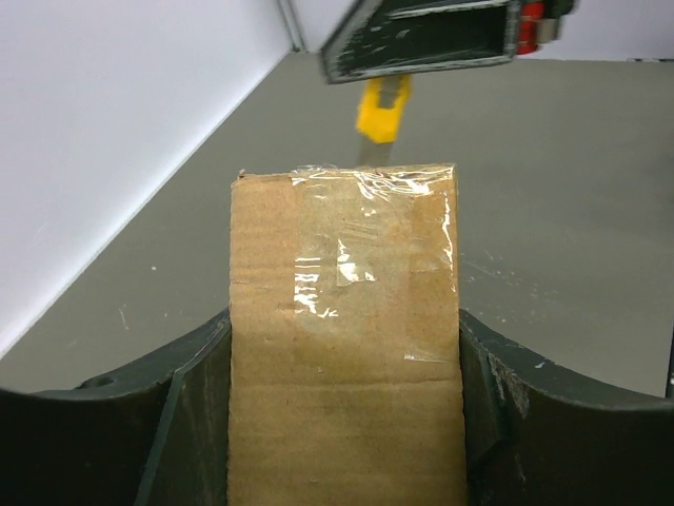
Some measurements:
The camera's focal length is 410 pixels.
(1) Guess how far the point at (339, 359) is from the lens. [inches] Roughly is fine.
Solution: 4 in
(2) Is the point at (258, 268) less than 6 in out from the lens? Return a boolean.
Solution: True
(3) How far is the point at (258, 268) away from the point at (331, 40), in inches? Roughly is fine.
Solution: 5 in
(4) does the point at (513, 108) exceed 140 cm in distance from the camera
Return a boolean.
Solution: False
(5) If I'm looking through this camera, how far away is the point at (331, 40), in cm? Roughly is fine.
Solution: 19 cm
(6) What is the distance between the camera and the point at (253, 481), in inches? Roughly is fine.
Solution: 4 in
